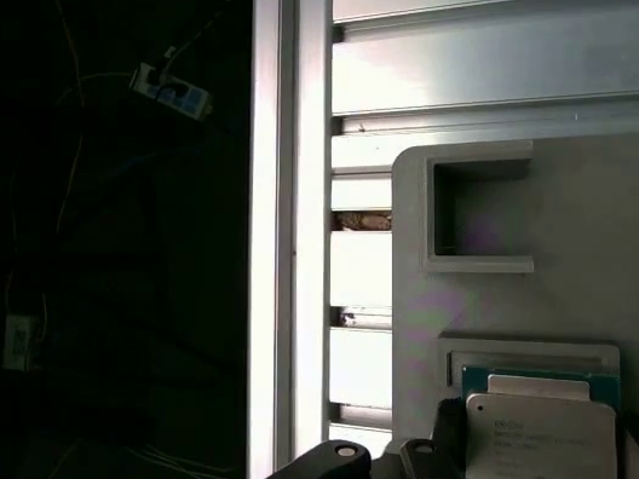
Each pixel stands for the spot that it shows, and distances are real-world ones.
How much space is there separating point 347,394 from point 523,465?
2.43 inches

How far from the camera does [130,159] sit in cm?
120.6

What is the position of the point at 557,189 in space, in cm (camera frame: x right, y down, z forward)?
(7.2, -1.5, 14.4)

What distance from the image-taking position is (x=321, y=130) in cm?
18.2

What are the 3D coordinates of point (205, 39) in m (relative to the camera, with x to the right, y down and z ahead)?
(-0.270, -0.474, 1.137)

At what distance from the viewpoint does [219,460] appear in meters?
1.07

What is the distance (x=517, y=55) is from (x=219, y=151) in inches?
39.43

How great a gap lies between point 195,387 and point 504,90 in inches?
42.19

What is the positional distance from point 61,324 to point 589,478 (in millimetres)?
1362

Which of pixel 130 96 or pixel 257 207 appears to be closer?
pixel 257 207

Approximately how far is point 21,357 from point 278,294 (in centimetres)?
140.1

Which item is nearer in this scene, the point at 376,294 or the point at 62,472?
the point at 376,294

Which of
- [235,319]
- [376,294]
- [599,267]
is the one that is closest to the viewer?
[599,267]

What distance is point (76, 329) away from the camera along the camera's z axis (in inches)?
48.87

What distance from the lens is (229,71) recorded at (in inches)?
43.63

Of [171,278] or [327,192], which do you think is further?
[171,278]

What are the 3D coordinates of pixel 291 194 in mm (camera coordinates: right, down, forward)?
(-11, -17, 185)

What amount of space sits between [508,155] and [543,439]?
90mm

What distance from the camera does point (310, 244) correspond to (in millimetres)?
181

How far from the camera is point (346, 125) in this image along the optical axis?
0.595 feet

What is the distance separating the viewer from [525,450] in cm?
14.9

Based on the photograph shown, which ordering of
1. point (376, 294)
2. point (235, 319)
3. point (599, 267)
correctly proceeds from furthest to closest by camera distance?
1. point (235, 319)
2. point (376, 294)
3. point (599, 267)

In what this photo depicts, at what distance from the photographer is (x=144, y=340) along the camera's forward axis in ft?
3.81
